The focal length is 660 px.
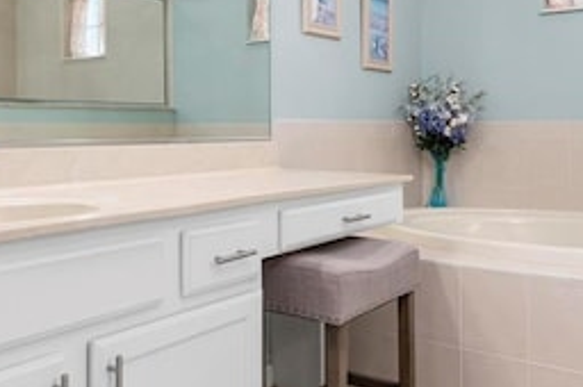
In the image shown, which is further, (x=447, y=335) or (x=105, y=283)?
(x=447, y=335)

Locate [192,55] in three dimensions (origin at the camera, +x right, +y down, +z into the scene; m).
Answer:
(-0.33, -0.46, 2.14)

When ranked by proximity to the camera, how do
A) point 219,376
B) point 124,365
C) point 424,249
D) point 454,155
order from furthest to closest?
1. point 454,155
2. point 424,249
3. point 219,376
4. point 124,365

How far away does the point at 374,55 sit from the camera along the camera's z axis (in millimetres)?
3036

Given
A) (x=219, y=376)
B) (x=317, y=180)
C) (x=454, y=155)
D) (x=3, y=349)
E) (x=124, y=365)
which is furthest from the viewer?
(x=454, y=155)

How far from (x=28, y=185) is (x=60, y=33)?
42 centimetres

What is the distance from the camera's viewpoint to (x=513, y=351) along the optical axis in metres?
2.11

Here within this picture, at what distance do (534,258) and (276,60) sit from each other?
1110 mm

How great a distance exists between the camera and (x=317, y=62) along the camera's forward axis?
2666 millimetres

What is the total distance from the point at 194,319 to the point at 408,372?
33.8 inches

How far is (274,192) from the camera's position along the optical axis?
1572 mm

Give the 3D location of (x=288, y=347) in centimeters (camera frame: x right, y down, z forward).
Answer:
(-2, 55, 248)

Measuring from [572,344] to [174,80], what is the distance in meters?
1.43

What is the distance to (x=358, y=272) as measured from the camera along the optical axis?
170 centimetres

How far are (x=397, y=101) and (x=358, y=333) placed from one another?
132 centimetres

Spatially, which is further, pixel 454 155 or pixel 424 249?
pixel 454 155

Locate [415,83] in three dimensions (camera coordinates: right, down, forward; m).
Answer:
(0.64, -0.58, 3.42)

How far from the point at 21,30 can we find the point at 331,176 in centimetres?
100

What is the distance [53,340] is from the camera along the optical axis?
1.11m

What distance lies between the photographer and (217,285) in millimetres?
1443

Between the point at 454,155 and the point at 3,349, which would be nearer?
the point at 3,349

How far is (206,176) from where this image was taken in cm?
213

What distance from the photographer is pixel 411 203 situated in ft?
11.3
